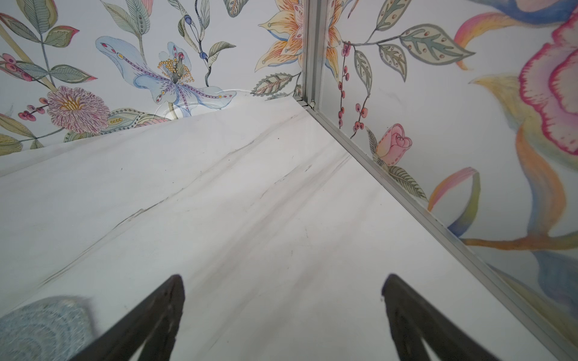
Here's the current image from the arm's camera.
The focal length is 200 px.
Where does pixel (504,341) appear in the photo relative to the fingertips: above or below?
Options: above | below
below
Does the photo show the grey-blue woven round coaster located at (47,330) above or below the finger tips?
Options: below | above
below
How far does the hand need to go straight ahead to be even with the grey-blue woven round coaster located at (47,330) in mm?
28 mm
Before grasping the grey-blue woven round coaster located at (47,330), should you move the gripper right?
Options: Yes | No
No
